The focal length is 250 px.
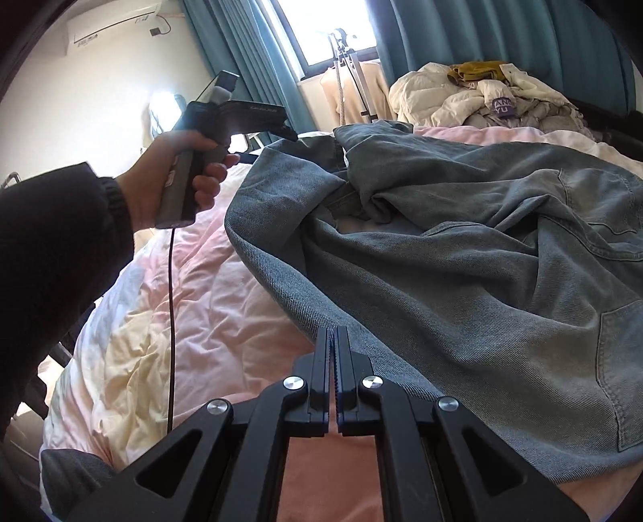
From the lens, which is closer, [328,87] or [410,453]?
[410,453]

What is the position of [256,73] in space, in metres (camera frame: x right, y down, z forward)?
(-0.512, -1.418, 1.305)

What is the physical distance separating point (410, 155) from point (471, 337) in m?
0.226

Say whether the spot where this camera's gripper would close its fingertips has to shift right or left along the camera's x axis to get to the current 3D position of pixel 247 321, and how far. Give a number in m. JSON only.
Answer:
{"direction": "left", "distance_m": 0.090}

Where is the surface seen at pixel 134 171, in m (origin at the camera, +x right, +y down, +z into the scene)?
(-0.182, -0.093, 0.167)

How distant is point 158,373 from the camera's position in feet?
0.802

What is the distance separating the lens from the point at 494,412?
0.117 meters

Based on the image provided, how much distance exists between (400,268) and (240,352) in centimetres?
18.3

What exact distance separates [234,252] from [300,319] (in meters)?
0.264

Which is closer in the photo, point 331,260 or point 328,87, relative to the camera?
point 331,260

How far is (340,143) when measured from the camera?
1.158 feet

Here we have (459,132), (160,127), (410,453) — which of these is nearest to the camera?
(410,453)

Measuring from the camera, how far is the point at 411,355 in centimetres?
17.1

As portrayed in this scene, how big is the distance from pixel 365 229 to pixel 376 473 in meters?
0.267

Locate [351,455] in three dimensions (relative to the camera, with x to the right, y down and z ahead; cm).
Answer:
(1.8, 13.3, 14.0)

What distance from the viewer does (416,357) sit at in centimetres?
16.9

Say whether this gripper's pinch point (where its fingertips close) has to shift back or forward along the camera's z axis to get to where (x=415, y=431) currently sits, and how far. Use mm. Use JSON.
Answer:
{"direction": "back", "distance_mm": 75}

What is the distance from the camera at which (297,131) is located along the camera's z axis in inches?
61.94

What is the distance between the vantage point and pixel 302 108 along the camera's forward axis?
1489mm

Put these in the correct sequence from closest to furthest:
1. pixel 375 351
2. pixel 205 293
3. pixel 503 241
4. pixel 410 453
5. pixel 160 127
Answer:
pixel 410 453 < pixel 375 351 < pixel 503 241 < pixel 205 293 < pixel 160 127

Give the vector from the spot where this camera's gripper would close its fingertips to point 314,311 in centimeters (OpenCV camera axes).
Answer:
(-0.8, -1.3, 1.3)

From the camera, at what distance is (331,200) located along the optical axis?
0.314m

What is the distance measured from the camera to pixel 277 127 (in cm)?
27.4

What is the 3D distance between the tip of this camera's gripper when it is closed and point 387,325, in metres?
0.079

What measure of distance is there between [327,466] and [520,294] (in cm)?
20.6

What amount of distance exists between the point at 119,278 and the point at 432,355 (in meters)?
0.676

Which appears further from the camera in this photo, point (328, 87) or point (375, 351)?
point (328, 87)
